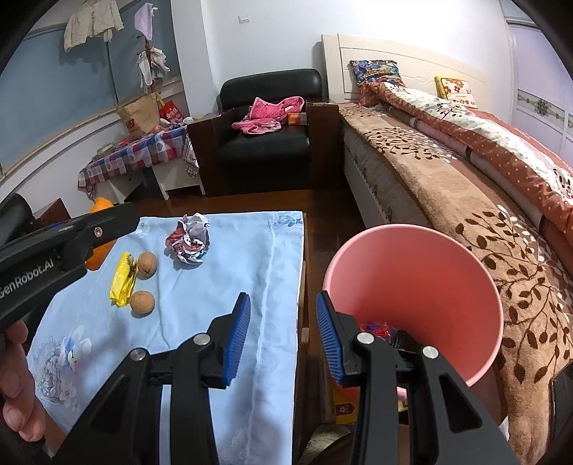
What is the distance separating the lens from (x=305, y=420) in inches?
15.90

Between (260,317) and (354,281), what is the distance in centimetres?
12.9

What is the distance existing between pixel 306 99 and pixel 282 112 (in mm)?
263

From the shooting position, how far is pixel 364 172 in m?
0.822

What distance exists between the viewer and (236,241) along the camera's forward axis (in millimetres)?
330

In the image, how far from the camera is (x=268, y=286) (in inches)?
10.20

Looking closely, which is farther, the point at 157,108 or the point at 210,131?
the point at 157,108

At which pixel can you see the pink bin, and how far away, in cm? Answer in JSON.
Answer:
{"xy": [412, 261], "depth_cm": 27.9}

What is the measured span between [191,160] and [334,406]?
4.622ft

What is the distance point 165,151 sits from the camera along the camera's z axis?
1.220 m

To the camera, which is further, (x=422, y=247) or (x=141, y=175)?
(x=141, y=175)

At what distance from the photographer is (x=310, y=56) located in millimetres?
1297

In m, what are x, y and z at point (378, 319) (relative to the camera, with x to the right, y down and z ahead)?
(0.173, 0.141, 0.364)

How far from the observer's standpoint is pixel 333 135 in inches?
43.85

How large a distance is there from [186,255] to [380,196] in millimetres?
612

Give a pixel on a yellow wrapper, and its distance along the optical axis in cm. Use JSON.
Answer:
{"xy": [123, 278], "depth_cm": 27.1}

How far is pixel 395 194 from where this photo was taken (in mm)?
543

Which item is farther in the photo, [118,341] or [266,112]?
[266,112]

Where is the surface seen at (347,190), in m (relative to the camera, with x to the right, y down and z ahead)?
(0.390, -0.323, 1.303)
